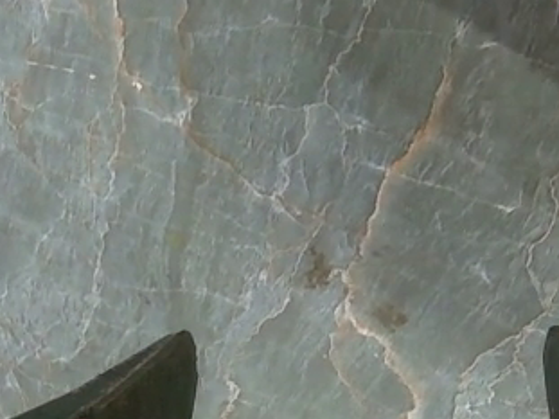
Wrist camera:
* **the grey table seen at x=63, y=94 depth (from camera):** 22.3 centimetres
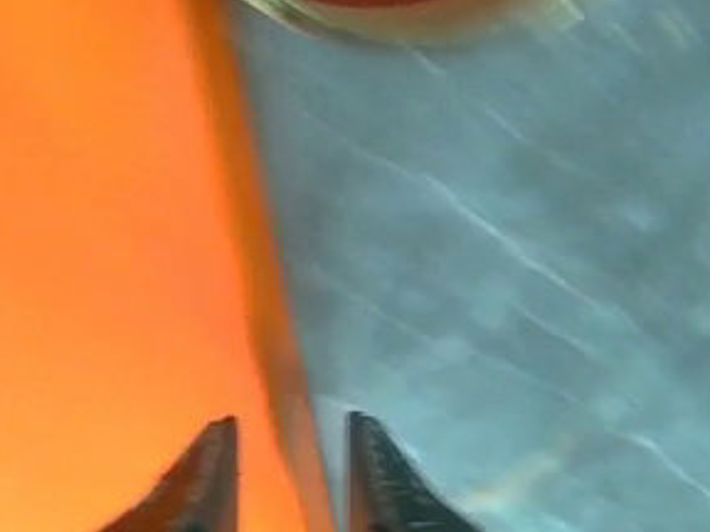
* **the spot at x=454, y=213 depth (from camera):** 14.9 centimetres
